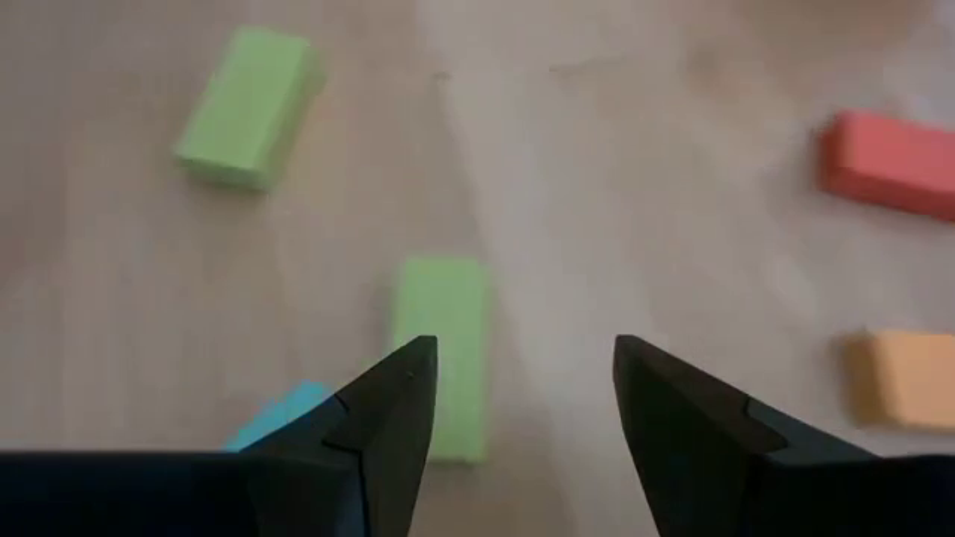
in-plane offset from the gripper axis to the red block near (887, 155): 13.8 centimeters to the right, 3.3 centimeters up
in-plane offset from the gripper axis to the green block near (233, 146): 9.5 centimeters to the left, 3.7 centimeters up
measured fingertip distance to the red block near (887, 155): 16.5 centimeters
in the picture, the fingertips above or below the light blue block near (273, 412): above
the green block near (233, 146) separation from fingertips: 12.6 centimeters
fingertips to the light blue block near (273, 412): 7.6 centimeters
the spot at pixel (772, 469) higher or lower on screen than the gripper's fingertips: lower
